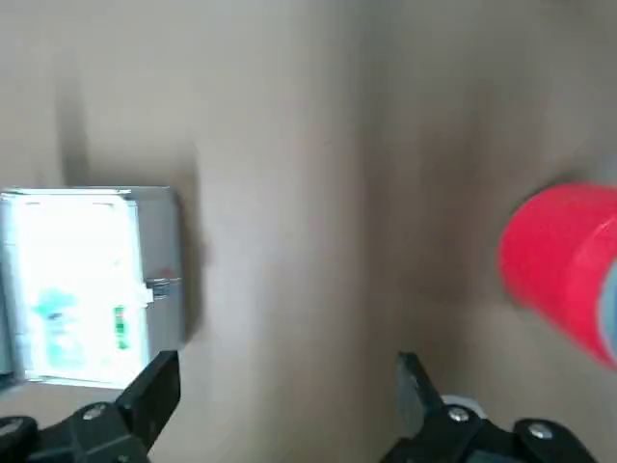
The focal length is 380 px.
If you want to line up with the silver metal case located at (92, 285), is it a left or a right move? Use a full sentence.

For alignment with the silver metal case located at (92, 285), the direction of travel is left.

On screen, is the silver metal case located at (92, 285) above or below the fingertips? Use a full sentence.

The silver metal case located at (92, 285) appears above the fingertips in the photo.

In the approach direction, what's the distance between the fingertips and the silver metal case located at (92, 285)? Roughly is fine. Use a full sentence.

The approach-axis offset between the TCP and the silver metal case located at (92, 285) is 31 cm.

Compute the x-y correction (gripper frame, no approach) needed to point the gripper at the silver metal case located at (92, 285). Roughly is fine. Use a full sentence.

In the gripper's frame, pointing the fingers straight at the silver metal case located at (92, 285) calls for a shift of 28 cm left and 5 cm down.

